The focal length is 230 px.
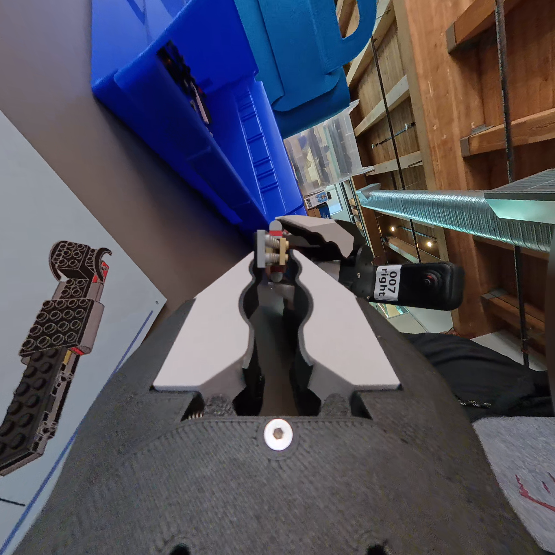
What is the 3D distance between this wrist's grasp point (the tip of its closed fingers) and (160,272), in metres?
0.078

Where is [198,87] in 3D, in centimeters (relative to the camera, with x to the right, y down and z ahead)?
(-12.7, -30.6, 37.4)

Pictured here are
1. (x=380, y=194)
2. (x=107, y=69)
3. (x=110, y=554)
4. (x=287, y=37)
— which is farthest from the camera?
(x=380, y=194)

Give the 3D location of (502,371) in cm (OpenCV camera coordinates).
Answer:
(30.5, 12.7, 31.5)

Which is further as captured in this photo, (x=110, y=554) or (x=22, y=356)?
(x=22, y=356)

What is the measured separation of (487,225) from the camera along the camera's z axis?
7.418 ft

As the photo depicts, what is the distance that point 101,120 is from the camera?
148mm

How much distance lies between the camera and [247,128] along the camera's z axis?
0.360 meters

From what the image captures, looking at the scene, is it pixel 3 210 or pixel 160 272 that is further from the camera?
pixel 160 272

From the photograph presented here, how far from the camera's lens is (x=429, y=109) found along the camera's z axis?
10.069ft

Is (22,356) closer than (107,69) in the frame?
Yes

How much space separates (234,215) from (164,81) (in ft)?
0.507

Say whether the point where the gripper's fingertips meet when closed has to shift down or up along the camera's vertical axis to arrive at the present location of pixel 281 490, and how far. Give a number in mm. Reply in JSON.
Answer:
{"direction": "down", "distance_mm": 55}

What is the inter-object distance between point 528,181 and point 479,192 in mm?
622

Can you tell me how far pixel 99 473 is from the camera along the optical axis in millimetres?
48

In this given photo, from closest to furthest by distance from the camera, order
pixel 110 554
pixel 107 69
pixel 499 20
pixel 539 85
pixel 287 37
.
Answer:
pixel 110 554 → pixel 107 69 → pixel 287 37 → pixel 499 20 → pixel 539 85

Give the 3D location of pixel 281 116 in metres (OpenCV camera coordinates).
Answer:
(0.009, -0.342, 0.493)

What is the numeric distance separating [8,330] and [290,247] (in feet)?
0.637

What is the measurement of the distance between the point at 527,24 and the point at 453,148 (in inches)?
45.91

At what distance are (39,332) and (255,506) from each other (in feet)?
0.299

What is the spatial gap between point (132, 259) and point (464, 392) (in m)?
0.426

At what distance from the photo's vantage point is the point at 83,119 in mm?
134

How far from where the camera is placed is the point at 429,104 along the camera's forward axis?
305.3 cm

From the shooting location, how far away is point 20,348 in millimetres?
75

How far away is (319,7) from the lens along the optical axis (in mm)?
408

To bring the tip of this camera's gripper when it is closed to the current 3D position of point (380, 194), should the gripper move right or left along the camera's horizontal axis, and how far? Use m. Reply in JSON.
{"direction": "right", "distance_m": 2.206}

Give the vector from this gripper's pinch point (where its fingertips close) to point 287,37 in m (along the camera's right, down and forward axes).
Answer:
(0.018, -0.418, 0.269)
